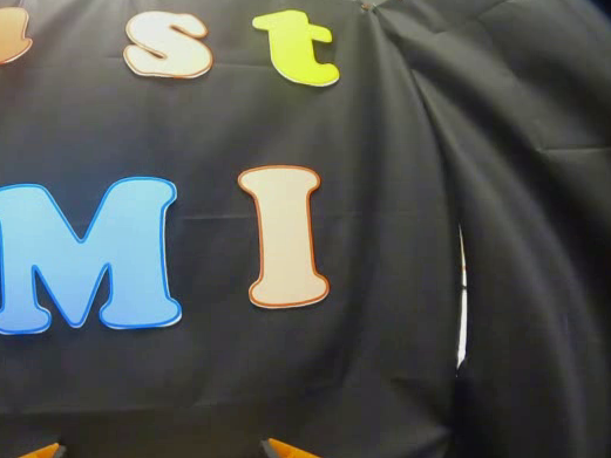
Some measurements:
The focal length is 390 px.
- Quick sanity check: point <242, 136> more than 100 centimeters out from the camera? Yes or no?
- no
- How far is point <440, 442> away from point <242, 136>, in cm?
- about 83.8 centimeters
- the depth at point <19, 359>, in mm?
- about 462 millimeters
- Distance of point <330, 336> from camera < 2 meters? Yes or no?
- yes
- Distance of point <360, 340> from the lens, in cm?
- about 73.2 centimeters
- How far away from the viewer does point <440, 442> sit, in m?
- about 0.699 meters
